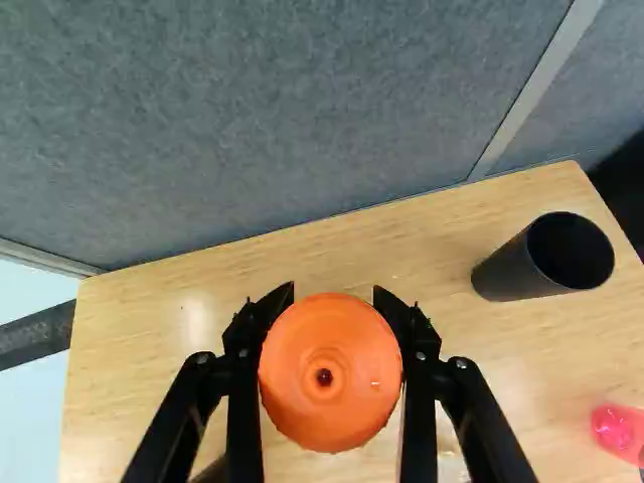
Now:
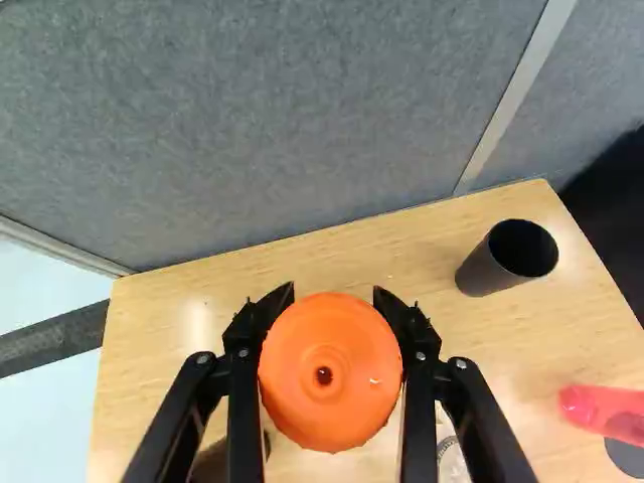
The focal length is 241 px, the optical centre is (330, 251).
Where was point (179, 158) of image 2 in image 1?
[128, 134]
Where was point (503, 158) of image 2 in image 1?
[531, 136]
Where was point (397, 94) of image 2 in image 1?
[411, 44]
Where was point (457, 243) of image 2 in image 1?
[473, 237]
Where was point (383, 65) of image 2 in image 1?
[394, 0]
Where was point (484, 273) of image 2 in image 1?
[512, 277]
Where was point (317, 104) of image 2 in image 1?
[303, 57]
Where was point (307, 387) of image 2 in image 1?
moved
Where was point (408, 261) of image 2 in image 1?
[415, 258]
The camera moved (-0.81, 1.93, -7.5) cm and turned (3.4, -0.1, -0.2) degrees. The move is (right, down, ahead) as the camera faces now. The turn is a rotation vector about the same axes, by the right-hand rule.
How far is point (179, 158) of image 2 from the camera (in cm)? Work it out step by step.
In image 1: (128, 134)
Lens distortion: small
With the camera's turn undone = (128, 134) rotated by (-3.4, 0.1, 0.2) degrees = (134, 151)
Disparity in x = 134 − 179 = -45 px
Pixels from centre = 134 − 330 = -196 px
Depth = (focal length × move right − pixels from centre × move ahead) / disparity = (241 × (-0.81) − (-196) × (-7.5)) / (-45) = (-195.21 − 1470) / (-45) = -1665.21 / (-45) = 37.0 cm
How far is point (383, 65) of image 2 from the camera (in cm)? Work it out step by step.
In image 1: (394, 0)
Lens distortion: too large to triangulate
Estimated depth ≈ 29.9 cm
